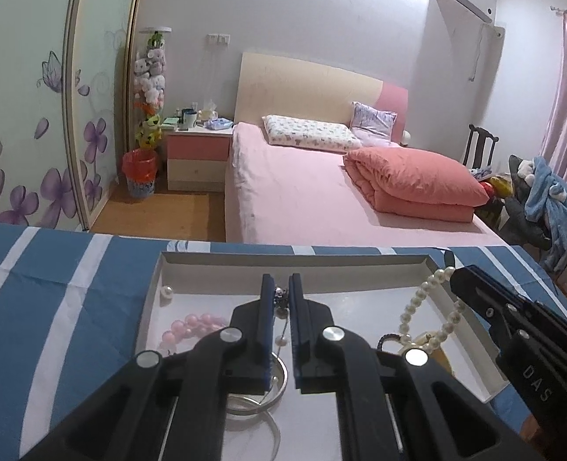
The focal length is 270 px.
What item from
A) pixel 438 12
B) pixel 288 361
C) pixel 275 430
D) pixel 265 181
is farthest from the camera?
pixel 438 12

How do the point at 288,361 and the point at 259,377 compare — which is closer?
the point at 259,377

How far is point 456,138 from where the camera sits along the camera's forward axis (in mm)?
2427

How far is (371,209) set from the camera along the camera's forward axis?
1.19 meters

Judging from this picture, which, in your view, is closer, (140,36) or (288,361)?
(288,361)

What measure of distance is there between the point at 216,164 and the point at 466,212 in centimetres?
161.3

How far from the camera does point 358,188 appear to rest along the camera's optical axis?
4.426 ft

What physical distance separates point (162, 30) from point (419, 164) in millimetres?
1850

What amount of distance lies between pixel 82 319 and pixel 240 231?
79.4 cm

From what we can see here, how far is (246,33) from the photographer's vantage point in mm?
1597

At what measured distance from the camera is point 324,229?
98.5 cm

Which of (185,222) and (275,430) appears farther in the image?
(185,222)

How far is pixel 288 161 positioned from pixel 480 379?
138.4 cm

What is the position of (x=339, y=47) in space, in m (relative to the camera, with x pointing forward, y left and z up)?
(1.765, -0.452, 1.458)

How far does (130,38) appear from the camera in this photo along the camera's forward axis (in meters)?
1.36

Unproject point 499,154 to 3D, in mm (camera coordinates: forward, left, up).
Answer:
(2071, -2280, 762)

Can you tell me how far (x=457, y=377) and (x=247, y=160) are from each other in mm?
1349

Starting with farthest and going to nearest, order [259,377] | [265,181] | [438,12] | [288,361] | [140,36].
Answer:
[438,12], [140,36], [265,181], [288,361], [259,377]

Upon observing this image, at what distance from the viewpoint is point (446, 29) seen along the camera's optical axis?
1.71 m

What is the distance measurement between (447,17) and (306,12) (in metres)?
1.50

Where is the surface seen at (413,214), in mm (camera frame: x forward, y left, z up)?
(1174, -620, 68)

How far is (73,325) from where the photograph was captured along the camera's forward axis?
0.18 m

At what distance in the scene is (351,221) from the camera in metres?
1.06
